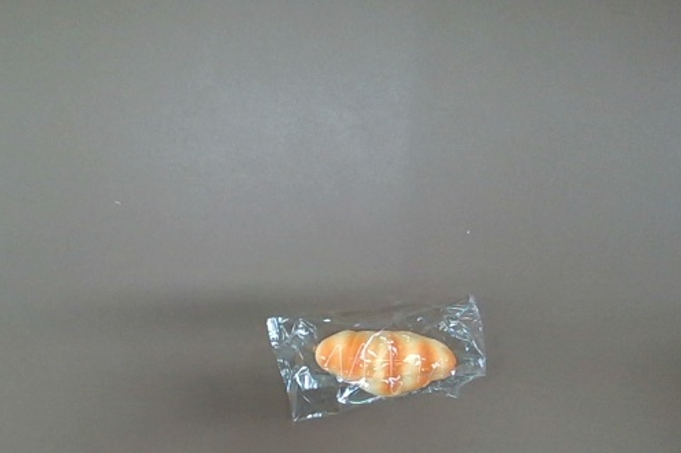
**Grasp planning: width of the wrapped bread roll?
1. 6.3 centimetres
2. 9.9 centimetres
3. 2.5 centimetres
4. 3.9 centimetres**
1

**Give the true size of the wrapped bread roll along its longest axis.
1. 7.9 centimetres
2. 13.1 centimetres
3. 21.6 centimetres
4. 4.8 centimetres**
2

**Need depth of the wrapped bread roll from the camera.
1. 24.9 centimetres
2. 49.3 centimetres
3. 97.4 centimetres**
2

